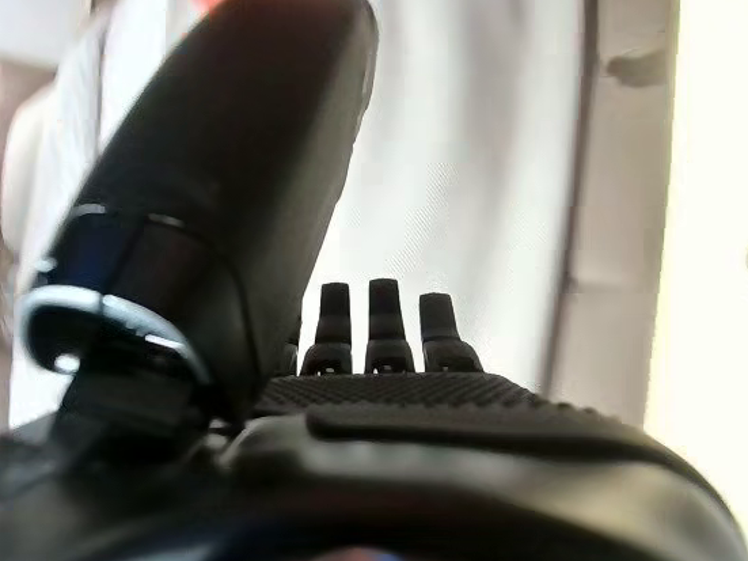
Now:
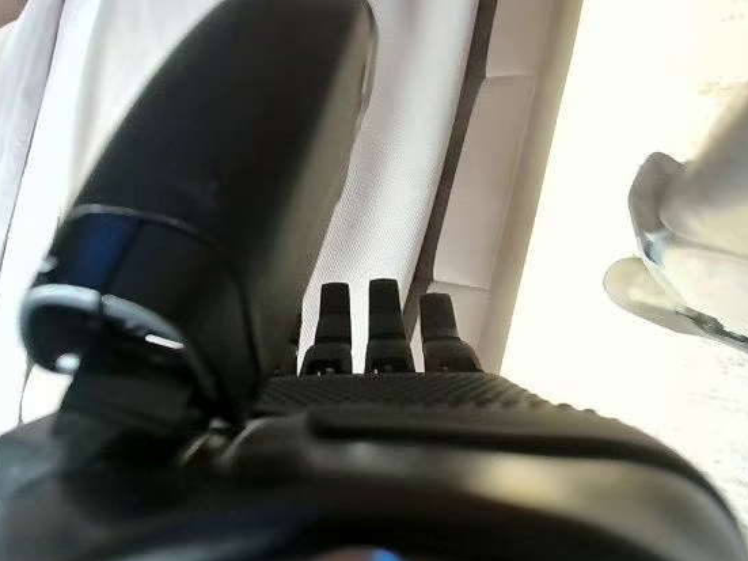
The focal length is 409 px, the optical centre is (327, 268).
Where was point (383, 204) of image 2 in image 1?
[522, 210]
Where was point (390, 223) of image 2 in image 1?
[533, 230]
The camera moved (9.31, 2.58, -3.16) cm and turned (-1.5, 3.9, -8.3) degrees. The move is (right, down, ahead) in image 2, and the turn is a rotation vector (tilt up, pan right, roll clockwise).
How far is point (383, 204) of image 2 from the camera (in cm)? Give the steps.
Match in image 1: (522, 210)
Lens distortion: small
Corrected for the turn = (522, 210) rotated by (1.5, -3.9, 8.3) degrees = (496, 227)
Shift in x = 496 − 383 = 113 px
Pixels from centre = 496 − 327 = 169 px
Depth = (focal length × move right − pixels from centre × move ahead) / shift = (409 × 9.31 − 169 × (-3.16)) / 113 = (3807.79 − (-534.04)) / 113 = 4341.83 / 113 = 38.4 cm
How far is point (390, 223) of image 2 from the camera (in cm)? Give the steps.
Match in image 1: (533, 230)
Lens distortion: small
Corrected for the turn = (533, 230) rotated by (1.5, -3.9, 8.3) degrees = (504, 248)
Shift in x = 504 − 390 = 114 px
Pixels from centre = 504 − 327 = 177 px
Depth = (focal length × move right − pixels from centre × move ahead) / shift = (409 × 9.31 − 177 × (-3.16)) / 114 = (3807.79 − (-559.32)) / 114 = 4367.11 / 114 = 38.3 cm
